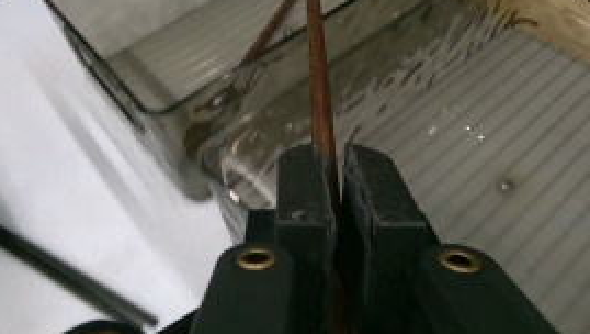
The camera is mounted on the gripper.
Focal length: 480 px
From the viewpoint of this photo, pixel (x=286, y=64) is 22.7 centimetres away.
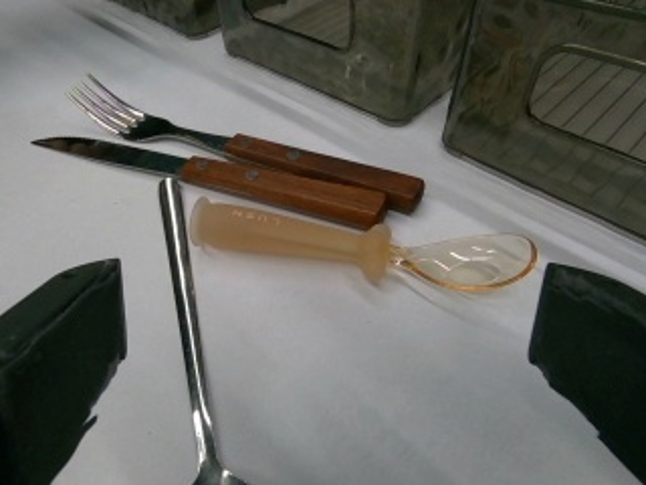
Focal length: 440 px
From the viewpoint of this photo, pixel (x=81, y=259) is 17.8 centimetres away.
